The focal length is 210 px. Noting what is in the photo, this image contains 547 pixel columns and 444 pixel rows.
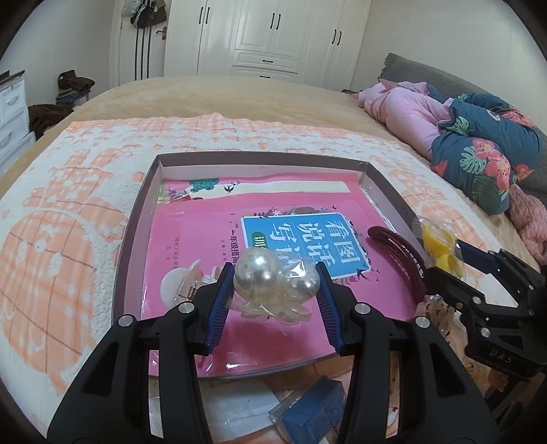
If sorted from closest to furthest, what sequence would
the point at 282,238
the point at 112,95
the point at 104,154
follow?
1. the point at 282,238
2. the point at 104,154
3. the point at 112,95

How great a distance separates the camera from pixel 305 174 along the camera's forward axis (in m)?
0.285

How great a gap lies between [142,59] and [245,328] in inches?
128.92

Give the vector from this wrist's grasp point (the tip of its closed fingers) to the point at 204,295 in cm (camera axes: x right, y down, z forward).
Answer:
(-3.1, 0.0, -4.4)

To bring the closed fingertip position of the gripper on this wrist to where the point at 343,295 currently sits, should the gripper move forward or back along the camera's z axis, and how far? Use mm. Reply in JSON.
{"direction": "back", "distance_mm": 45}

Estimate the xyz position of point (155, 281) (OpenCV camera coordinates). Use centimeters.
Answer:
(-9.7, 5.3, 14.8)

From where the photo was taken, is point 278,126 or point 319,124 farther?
point 319,124

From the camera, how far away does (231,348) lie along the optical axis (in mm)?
126

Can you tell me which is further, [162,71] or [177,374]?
[162,71]

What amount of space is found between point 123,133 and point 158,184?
0.245 metres

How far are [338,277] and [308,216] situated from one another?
0.081 m

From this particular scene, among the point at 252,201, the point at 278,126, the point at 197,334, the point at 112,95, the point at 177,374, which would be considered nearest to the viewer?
the point at 177,374

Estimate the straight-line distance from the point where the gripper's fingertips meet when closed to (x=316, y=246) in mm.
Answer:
86

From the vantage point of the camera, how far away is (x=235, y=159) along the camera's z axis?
251 mm

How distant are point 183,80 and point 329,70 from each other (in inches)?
81.41

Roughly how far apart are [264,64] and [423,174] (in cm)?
232.7

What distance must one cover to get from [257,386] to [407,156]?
0.655 m

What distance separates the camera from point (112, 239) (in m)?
0.163

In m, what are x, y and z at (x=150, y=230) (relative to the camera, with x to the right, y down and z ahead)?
(-0.120, 0.013, 0.181)

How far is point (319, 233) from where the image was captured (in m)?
0.218

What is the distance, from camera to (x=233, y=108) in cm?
52.7

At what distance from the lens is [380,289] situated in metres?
0.180

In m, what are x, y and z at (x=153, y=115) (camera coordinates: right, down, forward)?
(-0.298, -0.254, 0.419)

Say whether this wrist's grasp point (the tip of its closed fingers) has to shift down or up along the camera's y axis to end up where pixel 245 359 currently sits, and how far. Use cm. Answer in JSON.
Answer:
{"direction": "down", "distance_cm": 6.4}

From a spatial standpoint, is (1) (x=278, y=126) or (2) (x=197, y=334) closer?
(2) (x=197, y=334)

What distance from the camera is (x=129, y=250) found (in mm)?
132

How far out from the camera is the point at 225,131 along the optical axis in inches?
14.43
